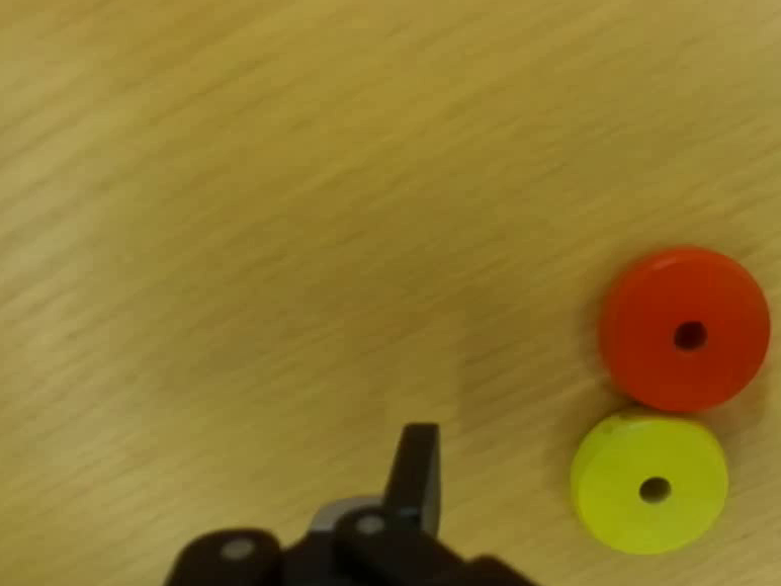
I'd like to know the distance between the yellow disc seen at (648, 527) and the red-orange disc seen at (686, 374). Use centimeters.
approx 4.0 cm
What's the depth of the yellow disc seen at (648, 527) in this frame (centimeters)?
Looks like 17.6 cm.
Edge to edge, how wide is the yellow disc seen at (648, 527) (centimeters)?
The yellow disc seen at (648, 527): about 3.7 cm.
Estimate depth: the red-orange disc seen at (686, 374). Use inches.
About 6.4 in.
